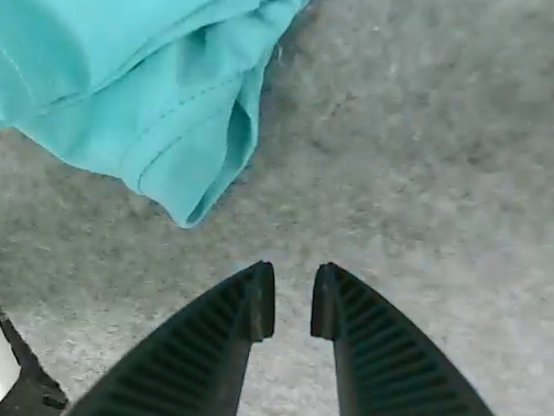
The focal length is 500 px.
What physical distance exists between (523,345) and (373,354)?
0.474 feet

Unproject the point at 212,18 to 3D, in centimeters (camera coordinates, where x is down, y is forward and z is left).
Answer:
(-5.4, 14.1, 1.8)

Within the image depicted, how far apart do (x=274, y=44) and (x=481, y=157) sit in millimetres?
84

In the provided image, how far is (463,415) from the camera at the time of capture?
8.1 cm

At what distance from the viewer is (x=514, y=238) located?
187 millimetres

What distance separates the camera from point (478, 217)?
0.186 m

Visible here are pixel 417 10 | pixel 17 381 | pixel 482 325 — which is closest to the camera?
pixel 417 10

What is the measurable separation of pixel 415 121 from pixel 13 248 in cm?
17.0

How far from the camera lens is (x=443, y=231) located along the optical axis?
0.190 m

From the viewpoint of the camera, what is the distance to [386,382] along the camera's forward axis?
90 millimetres

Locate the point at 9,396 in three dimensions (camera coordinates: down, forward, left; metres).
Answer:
(0.091, 0.251, 0.128)

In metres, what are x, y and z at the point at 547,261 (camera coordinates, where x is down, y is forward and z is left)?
(0.021, 0.190, -0.107)

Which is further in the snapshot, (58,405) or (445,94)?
(58,405)

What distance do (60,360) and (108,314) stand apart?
0.039 m

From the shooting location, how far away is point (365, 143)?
0.585ft

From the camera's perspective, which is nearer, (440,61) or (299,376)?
(440,61)

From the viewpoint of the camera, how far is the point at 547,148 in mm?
171

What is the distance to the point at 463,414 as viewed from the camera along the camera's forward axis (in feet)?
0.266

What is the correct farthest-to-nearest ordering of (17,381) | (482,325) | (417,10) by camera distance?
1. (17,381)
2. (482,325)
3. (417,10)

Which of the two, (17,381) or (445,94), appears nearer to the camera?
(445,94)

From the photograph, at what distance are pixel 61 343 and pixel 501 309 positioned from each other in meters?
0.196

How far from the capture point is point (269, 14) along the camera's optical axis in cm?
14.7

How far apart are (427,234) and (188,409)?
0.131m
